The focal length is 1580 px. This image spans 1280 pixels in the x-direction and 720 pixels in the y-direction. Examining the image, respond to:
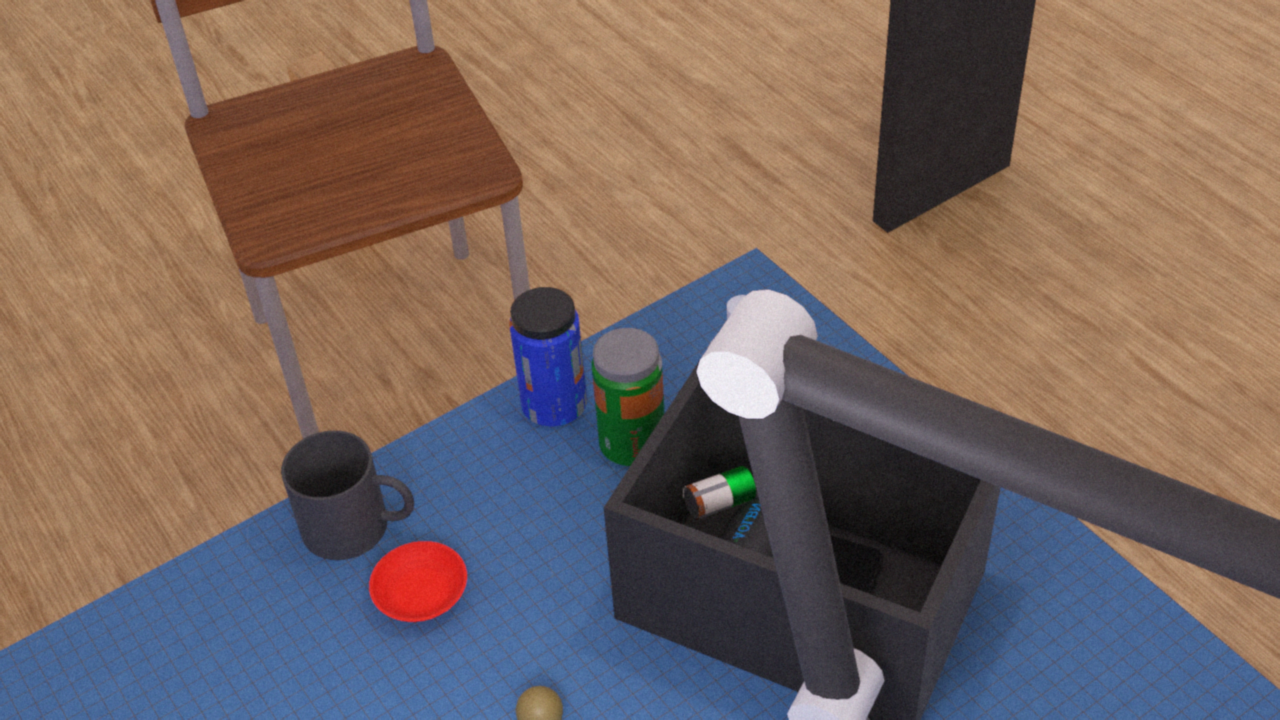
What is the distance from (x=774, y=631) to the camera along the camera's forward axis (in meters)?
1.392

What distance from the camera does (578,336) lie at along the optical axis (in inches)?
63.48

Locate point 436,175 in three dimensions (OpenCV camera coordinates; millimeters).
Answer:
(-306, -277, 2370)

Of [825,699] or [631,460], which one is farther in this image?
[631,460]

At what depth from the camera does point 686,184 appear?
3.042 meters

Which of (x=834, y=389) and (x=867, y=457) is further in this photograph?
(x=867, y=457)

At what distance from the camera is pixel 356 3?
352.8cm

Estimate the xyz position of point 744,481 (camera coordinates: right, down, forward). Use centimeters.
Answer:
(9.8, 11.4, 147.9)

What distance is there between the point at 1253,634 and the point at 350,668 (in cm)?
141.6

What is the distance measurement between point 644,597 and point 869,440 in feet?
0.830

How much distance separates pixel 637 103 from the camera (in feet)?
10.586

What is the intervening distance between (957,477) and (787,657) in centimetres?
22.4

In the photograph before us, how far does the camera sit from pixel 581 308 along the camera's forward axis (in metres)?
2.818

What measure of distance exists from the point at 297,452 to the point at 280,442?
1.106 m

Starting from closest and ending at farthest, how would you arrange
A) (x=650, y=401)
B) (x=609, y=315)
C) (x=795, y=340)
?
1. (x=795, y=340)
2. (x=650, y=401)
3. (x=609, y=315)

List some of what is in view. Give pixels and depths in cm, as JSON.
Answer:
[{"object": "mug", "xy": [346, 512], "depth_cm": 152.3}, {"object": "bowl", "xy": [418, 581], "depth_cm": 154.3}]

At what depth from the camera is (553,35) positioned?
11.178 ft

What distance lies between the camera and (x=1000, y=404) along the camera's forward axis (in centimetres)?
261.4
